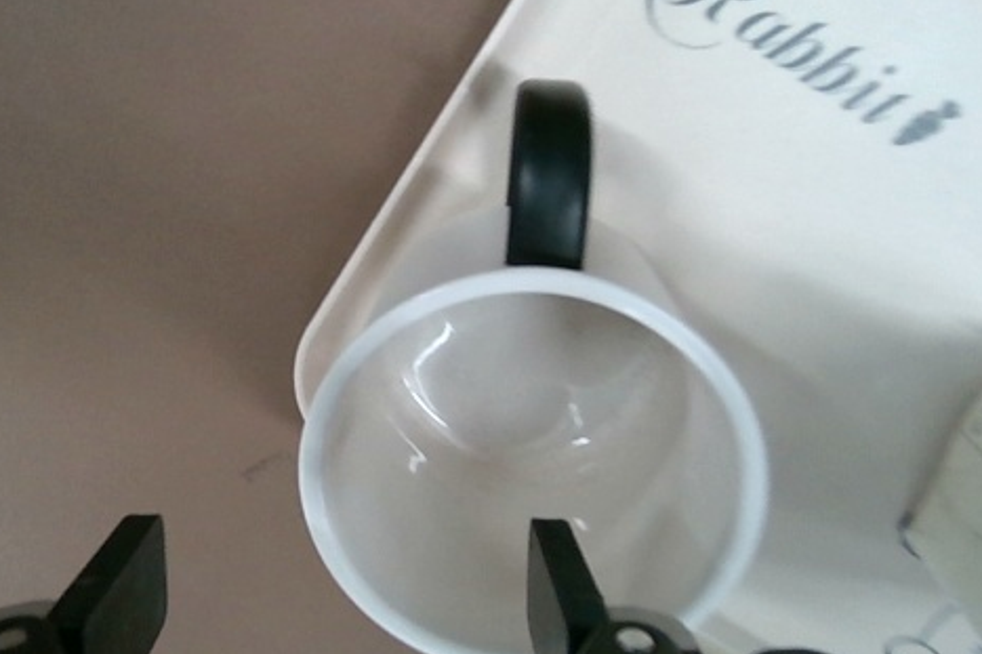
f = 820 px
Quick one: is the cup leftward of the tool tip? Reply YES or NO.
NO
How much does the wrist need to advance for the fingertips to be even with the cup in cm?
About 8.8 cm
How much more must the gripper move forward for its fingers to be level with the tray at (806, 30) in cm?
About 5.9 cm
Give me the in-plane correction for aiming the gripper at the tray. (in cm)
Right by 11.8 cm, up by 12.0 cm
Per the end effector's camera, does it need to go up or down to point at the cup?
Up
left/right distance from the fingertips to the black handle
(in cm)
Right by 4.0 cm
To line the tool tip up with the black handle, do you move up or down in the image?
Up
